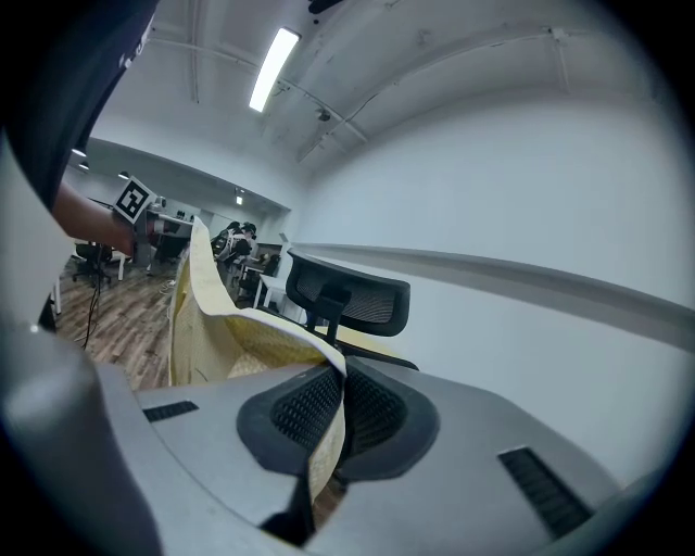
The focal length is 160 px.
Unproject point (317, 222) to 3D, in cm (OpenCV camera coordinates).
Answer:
(-46.1, -85.0, 244.8)

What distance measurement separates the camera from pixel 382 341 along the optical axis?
1.262 m

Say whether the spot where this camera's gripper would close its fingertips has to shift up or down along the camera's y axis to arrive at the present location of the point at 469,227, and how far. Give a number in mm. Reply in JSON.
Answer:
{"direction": "up", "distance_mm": 347}

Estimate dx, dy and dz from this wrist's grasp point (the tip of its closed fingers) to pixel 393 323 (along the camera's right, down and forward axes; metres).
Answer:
(0.123, 0.063, 0.289)

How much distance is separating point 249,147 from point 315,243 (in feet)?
8.347

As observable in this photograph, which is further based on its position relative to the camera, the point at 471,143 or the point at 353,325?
the point at 471,143

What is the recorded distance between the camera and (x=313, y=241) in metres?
2.389

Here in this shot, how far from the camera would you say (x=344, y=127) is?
1806 mm

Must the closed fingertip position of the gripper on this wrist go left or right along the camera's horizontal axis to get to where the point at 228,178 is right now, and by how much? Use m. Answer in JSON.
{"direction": "left", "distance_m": 2.206}

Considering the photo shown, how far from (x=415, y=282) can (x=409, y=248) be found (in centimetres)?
26.0

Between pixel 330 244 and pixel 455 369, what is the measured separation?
1.810 meters

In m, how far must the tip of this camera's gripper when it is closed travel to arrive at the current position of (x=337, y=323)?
0.231

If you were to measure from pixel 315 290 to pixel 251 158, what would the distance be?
144.06 inches

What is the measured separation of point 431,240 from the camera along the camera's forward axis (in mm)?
1008

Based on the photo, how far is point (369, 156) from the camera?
70.63 inches

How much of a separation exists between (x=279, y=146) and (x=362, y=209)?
108.65 inches

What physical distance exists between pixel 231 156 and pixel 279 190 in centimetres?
117.8

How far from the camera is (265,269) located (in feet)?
11.039

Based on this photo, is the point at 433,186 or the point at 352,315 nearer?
the point at 352,315

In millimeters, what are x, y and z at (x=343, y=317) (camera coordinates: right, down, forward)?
(-9, 98, 388)

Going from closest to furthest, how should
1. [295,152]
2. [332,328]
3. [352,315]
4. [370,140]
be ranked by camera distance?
[332,328], [352,315], [370,140], [295,152]

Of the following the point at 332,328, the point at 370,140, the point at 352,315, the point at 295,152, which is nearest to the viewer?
the point at 332,328

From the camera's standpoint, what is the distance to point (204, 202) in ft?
14.548

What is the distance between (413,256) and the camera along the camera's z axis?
4.010 ft

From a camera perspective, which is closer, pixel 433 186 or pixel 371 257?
pixel 433 186

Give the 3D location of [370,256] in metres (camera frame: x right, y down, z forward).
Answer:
(0.230, -0.198, 1.595)

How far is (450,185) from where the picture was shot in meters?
0.956
